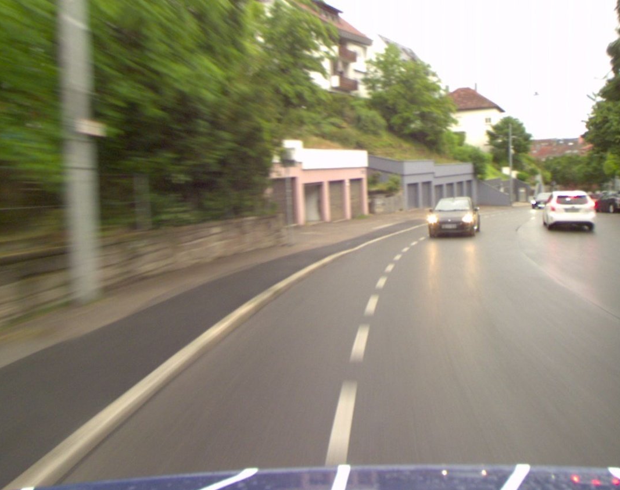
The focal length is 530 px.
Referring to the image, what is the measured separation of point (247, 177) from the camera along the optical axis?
1383 cm

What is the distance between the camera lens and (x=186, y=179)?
10788 millimetres

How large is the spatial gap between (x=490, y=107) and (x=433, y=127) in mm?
30585

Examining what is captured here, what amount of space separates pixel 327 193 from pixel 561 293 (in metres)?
20.6

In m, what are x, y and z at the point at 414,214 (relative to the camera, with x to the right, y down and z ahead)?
(7.31, -2.19, 36.17)

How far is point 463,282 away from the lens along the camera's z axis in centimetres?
972

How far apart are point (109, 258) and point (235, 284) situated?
224cm

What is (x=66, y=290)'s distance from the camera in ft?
24.4

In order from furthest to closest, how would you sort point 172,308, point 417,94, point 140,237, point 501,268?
1. point 417,94
2. point 501,268
3. point 140,237
4. point 172,308

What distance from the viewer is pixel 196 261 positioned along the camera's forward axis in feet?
37.4

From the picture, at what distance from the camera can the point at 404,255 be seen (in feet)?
47.4

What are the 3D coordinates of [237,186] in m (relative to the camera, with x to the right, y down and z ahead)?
(-1.88, -1.59, 14.15)

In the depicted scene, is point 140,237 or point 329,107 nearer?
point 140,237

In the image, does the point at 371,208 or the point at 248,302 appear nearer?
the point at 248,302

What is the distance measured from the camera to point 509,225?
23645 millimetres

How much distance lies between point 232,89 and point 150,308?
763 centimetres

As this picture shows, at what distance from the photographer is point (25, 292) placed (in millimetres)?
6751

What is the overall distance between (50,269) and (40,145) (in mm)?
2309

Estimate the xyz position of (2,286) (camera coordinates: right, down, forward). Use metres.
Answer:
(-3.47, 0.44, 6.33)

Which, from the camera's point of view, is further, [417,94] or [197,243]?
[417,94]

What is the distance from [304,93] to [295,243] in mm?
10080

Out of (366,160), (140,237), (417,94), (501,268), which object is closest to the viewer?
(140,237)

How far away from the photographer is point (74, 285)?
24.0 ft
